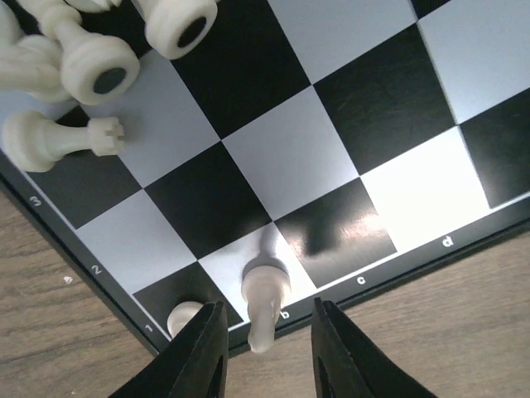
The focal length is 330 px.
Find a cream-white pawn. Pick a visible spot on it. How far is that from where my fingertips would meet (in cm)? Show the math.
Where the fingertips would meet: pixel (270, 320), depth ≈ 9.5 cm
Cream-white pawn: pixel (266, 289), depth ≈ 10.8 cm
Ahead = object depth - fingertip depth = 10.8 - 9.5 = 1.3 cm
Right of the fingertips ≈ -0.1 cm
Down from the fingertips ≈ -0.5 cm
Straight-line distance = sqrt(ahead^2 + right^2 + down^2) = sqrt(1.3^2 + (-0.1)^2 + (-0.5)^2) = 1.4 cm
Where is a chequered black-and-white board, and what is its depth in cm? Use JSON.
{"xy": [352, 132], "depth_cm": 9.7}
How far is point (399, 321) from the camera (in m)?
0.14
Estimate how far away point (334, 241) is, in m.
0.11
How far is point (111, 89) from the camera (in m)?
0.09
